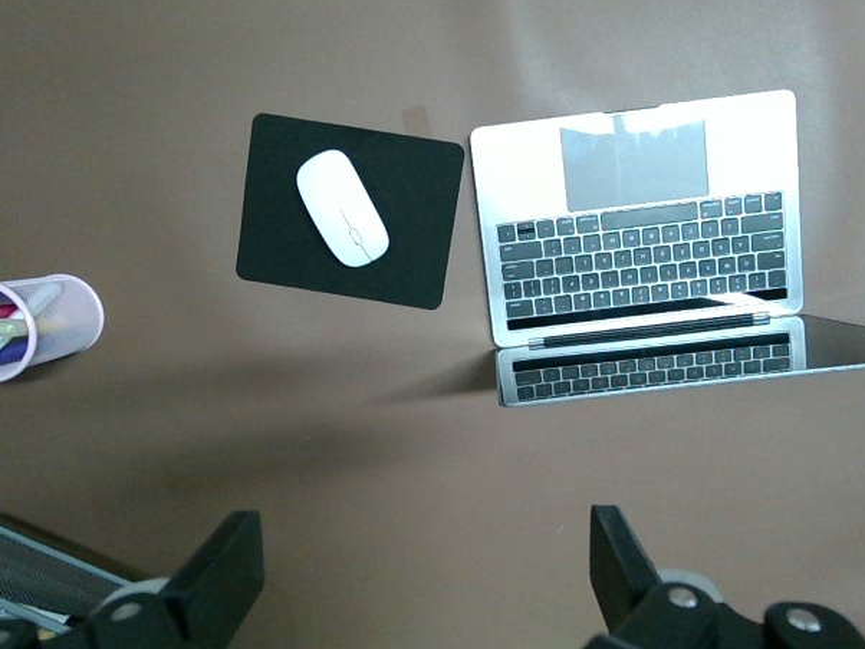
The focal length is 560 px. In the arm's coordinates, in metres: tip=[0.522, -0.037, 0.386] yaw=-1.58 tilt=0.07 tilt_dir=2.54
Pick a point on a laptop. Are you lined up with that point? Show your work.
Laptop: pixel (643, 229)
Going straight down, the gripper lands at: (470, 314)
Offset right in the image ≈ 0.166 m
Offset up in the image ≈ 0.082 m
Image right, in the arm's axes = (cos(yaw), sin(yaw)) = (cos(-1.58), sin(-1.58)) = (-0.009, -1.000)
Image up, in the arm's axes = (-sin(yaw), cos(yaw)) = (1.000, -0.009)
Move = offset right · image right + offset up · image up = 0.166 · (-0.009, -1.000) + 0.082 · (1.000, -0.009) = (0.081, -0.167) m
New position = tip + move = (0.522, -0.037) + (0.081, -0.167) = (0.603, -0.204) m
Length of the move = √(0.081² + (-0.167)²) = 0.186 m
Lined up (within 0.02 m)? 0.186 ≥ 0.02, so no
